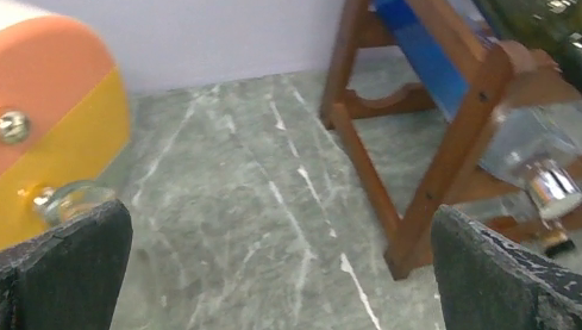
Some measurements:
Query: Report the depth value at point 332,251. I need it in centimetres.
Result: 51.4 centimetres
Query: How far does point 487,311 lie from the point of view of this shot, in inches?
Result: 4.1 inches
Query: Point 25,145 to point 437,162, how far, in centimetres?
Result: 29.0 centimetres
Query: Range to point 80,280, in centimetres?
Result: 11.7 centimetres
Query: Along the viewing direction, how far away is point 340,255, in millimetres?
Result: 513 millimetres
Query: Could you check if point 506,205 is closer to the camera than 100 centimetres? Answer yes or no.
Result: Yes
